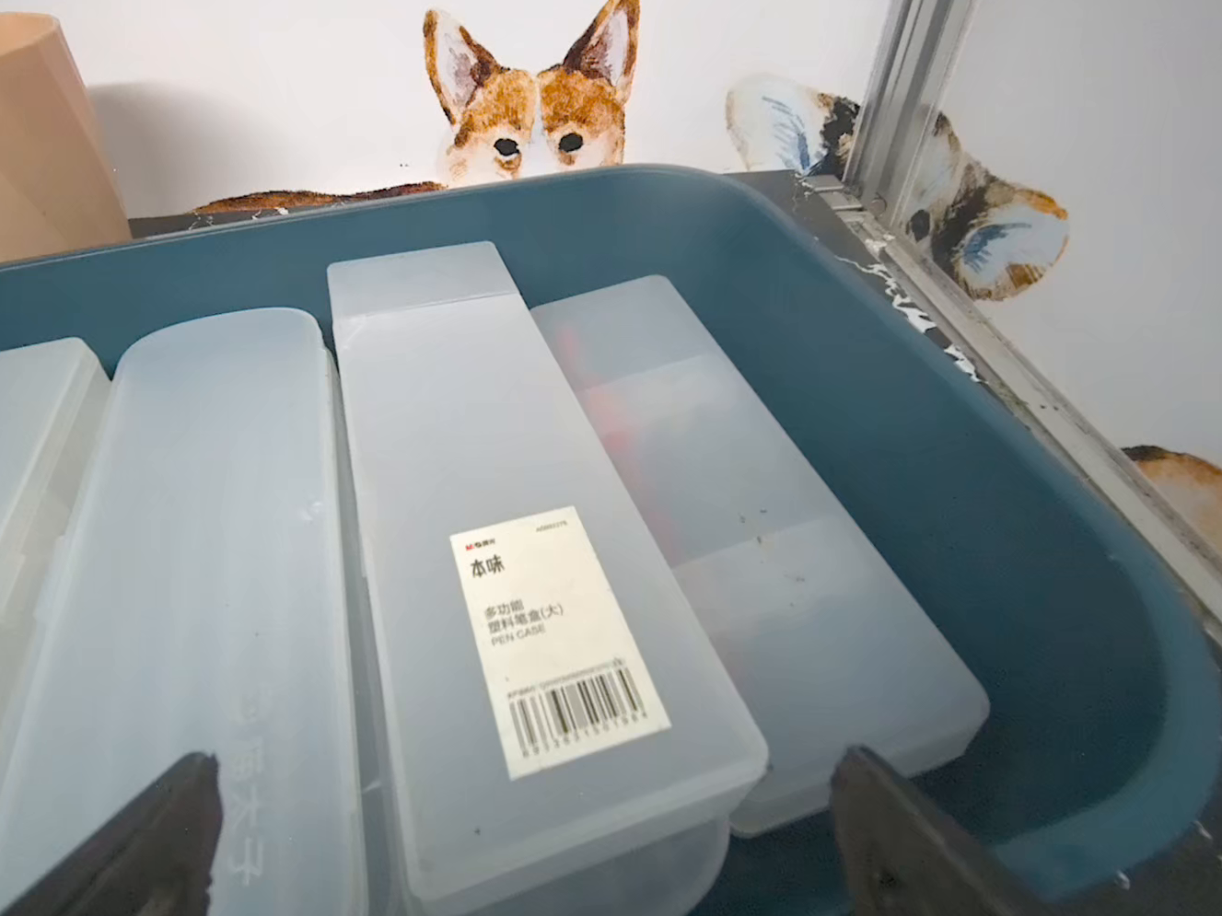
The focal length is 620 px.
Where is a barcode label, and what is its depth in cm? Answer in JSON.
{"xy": [531, 540], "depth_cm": 15.1}
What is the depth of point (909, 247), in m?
0.451
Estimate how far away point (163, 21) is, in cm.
41.0
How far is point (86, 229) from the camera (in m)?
0.339
